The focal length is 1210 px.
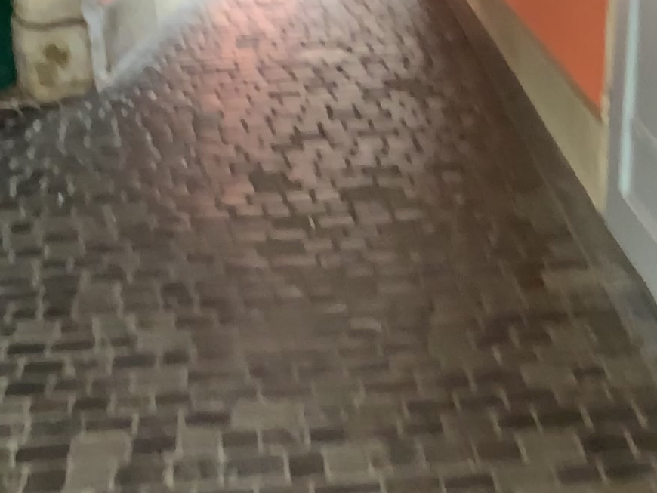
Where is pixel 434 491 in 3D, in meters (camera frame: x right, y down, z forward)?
(0.21, 0.47, 2.39)

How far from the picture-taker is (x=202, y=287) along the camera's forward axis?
10.6 ft

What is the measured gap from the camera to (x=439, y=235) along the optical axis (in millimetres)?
3484

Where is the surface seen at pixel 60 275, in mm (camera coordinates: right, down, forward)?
(-728, 79, 3318)

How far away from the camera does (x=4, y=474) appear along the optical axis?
2472 millimetres

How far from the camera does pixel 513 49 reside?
188 inches

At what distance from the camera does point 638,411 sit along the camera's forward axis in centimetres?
261

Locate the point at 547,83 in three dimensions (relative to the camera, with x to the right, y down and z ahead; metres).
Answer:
(0.78, -0.58, 4.27)

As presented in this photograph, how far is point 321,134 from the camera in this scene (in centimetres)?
427

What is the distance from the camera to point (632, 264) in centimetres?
322

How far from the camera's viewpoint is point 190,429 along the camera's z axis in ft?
8.55

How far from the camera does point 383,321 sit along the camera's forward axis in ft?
9.90

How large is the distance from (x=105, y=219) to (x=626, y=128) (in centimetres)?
156
